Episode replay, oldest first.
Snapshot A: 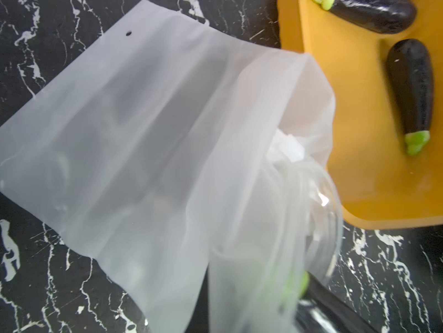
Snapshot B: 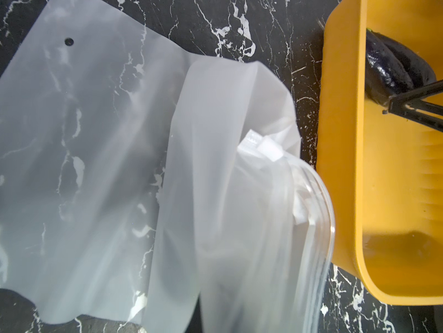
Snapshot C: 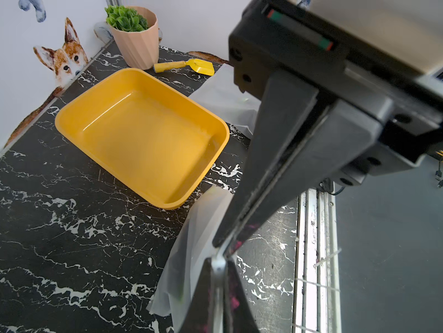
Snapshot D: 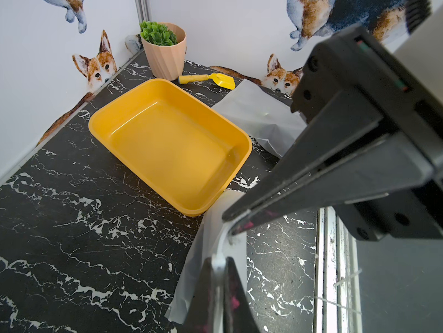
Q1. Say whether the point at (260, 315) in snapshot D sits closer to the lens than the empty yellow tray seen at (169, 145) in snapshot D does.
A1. Yes

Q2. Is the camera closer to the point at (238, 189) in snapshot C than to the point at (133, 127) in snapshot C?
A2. Yes

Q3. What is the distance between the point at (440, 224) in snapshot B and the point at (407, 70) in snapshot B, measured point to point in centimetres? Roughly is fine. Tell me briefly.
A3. Best guess: 21 centimetres.

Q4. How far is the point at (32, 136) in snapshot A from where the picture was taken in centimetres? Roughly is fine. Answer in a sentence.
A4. It's about 18 centimetres away.

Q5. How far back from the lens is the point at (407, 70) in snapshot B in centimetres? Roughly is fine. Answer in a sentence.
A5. I'd estimate 26 centimetres.

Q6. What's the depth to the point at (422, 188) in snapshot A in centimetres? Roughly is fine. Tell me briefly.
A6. 26 centimetres, roughly.

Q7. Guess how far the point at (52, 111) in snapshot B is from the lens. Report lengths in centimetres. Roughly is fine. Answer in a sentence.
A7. I'd say 16 centimetres.

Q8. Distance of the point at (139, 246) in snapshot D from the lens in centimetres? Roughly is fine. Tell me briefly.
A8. 38 centimetres, roughly.

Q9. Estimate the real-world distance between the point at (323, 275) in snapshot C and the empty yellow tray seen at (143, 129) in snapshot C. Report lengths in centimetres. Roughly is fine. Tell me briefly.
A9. Roughly 53 centimetres.

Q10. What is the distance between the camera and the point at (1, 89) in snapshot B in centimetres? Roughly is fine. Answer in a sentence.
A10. Its depth is about 15 centimetres.

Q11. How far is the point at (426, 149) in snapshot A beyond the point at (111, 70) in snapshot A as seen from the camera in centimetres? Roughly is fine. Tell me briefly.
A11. By about 6 centimetres.

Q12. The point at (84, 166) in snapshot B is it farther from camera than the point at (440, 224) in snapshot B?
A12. No

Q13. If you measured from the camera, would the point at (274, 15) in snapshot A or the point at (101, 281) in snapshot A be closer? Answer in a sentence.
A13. The point at (101, 281) in snapshot A is closest.

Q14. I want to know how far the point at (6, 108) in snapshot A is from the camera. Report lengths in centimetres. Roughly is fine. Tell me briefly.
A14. Around 18 centimetres.

